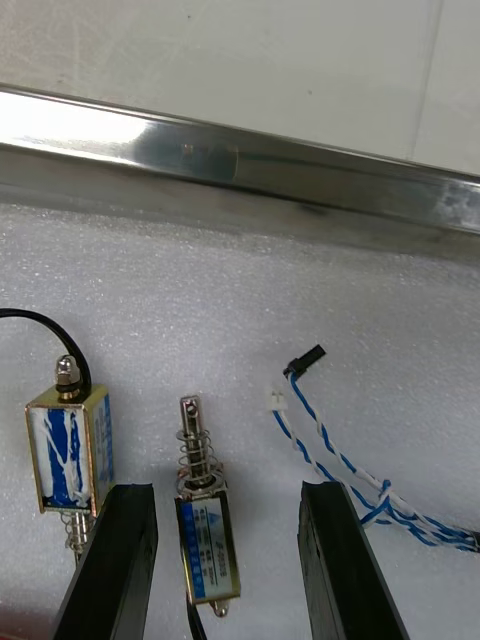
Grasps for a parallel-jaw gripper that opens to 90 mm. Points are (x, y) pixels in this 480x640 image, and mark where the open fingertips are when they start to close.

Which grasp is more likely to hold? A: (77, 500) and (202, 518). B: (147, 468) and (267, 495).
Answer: B

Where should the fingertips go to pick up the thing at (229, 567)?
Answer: [[136, 504], [266, 481]]

